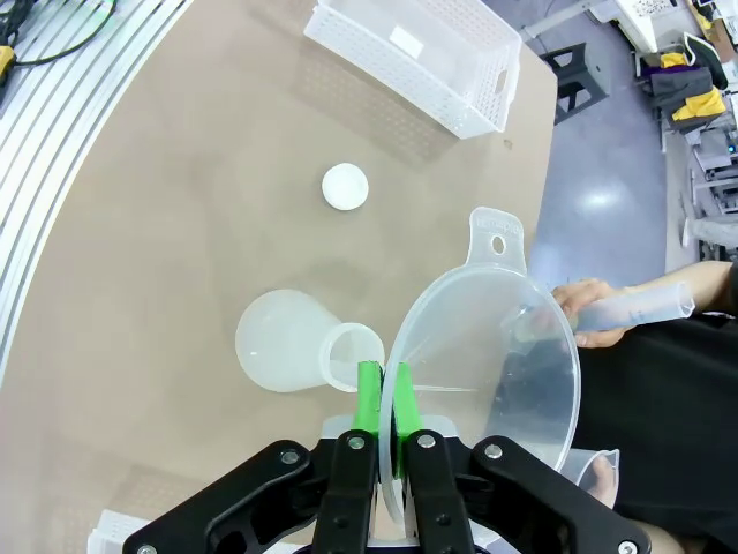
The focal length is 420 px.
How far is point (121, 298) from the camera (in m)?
0.346
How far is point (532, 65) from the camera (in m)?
0.681
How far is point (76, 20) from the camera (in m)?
0.418
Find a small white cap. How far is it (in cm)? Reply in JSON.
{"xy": [344, 181], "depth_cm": 46.2}
